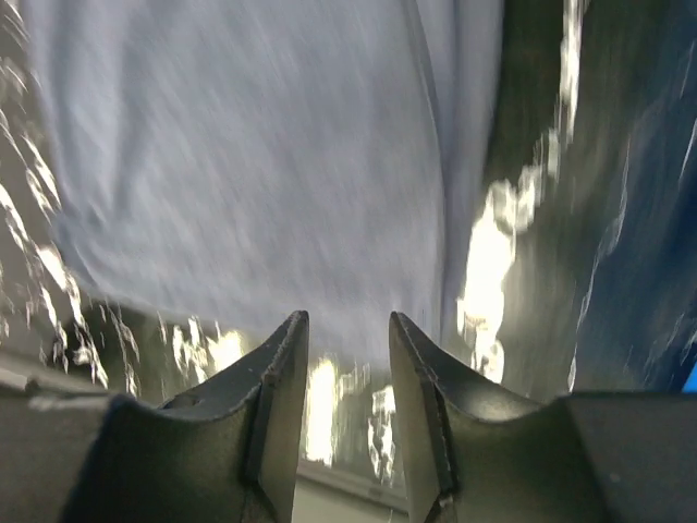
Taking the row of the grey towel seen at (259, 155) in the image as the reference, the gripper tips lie below it.
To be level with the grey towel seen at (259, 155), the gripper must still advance 14 cm.
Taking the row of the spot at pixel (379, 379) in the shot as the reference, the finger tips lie above it.
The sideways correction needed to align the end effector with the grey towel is 5 cm to the left.
